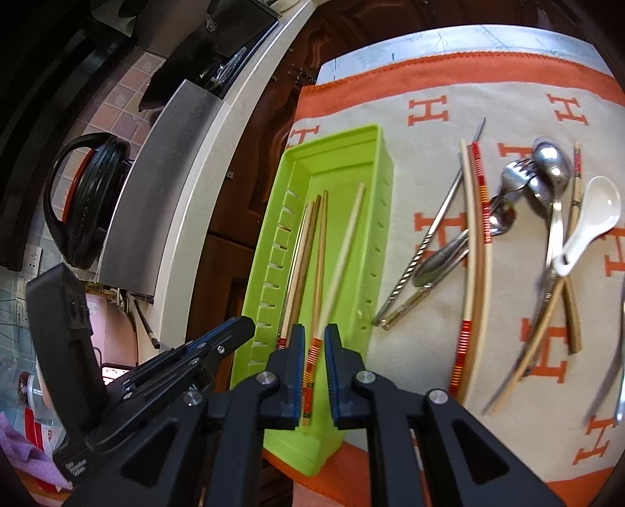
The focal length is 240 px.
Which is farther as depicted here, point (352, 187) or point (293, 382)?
point (352, 187)

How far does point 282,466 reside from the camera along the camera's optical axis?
0.619 feet

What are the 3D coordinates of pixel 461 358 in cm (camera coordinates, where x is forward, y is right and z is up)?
(13.1, 10.0, -6.1)

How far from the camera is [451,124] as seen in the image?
0.172 meters

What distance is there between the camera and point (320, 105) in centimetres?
29.1

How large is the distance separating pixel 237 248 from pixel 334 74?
0.346 metres

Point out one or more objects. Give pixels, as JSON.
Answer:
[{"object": "steel spoons", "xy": [551, 168]}, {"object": "orange-lettered cloth", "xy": [508, 94]}]

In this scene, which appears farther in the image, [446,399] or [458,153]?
[458,153]

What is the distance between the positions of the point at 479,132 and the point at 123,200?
40.9 cm

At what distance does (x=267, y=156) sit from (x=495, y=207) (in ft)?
1.157

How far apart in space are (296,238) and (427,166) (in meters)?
0.152

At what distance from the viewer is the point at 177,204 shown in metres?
0.293

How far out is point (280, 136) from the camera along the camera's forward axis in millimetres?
392

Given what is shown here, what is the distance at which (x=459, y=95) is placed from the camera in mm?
168

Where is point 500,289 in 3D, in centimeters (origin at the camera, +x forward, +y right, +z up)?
(12.9, 13.0, -1.5)

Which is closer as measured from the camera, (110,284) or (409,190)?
(409,190)

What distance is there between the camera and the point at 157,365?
13.4cm

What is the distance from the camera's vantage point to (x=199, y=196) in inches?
10.56
